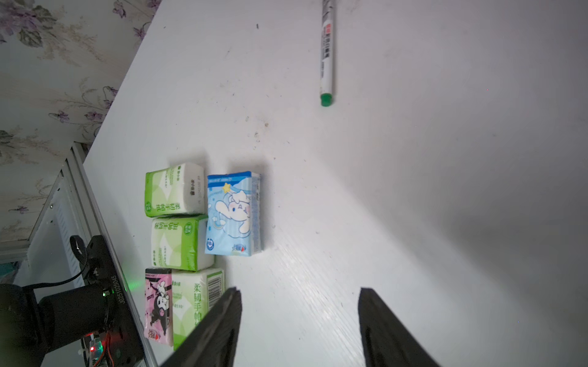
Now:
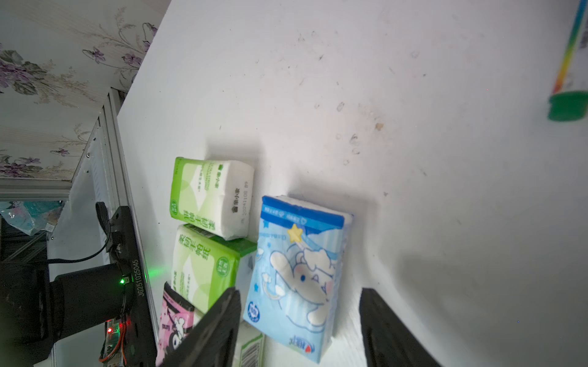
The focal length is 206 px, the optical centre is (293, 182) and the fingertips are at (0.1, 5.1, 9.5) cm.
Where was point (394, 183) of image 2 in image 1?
[277, 152]
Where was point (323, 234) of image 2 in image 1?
[240, 182]
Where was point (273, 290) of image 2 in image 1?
[218, 223]
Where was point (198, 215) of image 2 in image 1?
[167, 203]
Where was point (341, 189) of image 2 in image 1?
[253, 163]
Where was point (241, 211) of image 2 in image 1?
[197, 194]
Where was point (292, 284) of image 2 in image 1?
[228, 215]
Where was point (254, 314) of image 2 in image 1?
[210, 245]
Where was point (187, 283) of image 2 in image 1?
[164, 253]
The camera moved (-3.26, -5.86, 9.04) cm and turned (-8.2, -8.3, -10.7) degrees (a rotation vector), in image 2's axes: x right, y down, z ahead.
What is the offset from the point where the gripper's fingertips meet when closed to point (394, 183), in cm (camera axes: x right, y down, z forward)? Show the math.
In image 1: (277, 152)
Lens distortion: small
With the camera's turn undone = (277, 152) rotated by (8.2, 8.3, 10.7) degrees = (316, 121)
Shift in x = 316 - 394 = -78 px
Pixels from centre = 316 - 293 = 23 px
Depth = (focal length * move right - pixels from centre * move ahead) / shift = (206 * (-3.26) - 23 * 9.04) / (-78) = (-671.56 - 207.92) / (-78) = -879.48 / (-78) = 11.3 cm
Right of the camera = (x - centre x) * depth / focal length = (394 - 293) * 11.3 / 206 = 5.5 cm
Down from the camera = (y - centre y) * depth / focal length = (183 - 182) * 11.3 / 206 = 0.1 cm
From the fingertips = (right, down, depth) - fingertips = (5.5, 0.1, 11.3) - (0.1, 5.1, 9.5) = (5.4, -5.0, 1.8) cm
Between the fingers? no
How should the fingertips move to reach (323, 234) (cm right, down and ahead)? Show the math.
In image 1: (240, 182)
Lens distortion: small
With the camera's turn undone = (240, 182) rotated by (8.2, 8.3, 10.7) degrees = (274, 146)
Shift in y = 146 - 234 = -88 px
Pixels from centre = 146 - 182 = -36 px
Depth = (focal length * move down - pixels from centre * move ahead) / shift = (206 * (-5.86) - (-36) * 9.04) / (-88) = (-1207.16 - (-325.44)) / (-88) = -881.72 / (-88) = 10.0 cm
Right of the camera ≈ 1.5 cm
Down from the camera ≈ 2.4 cm
From the fingertips = (right, down, depth) - fingertips = (1.5, 2.4, 10.0) - (0.1, 5.1, 9.5) = (1.4, -2.7, 0.5) cm
Between the fingers? no
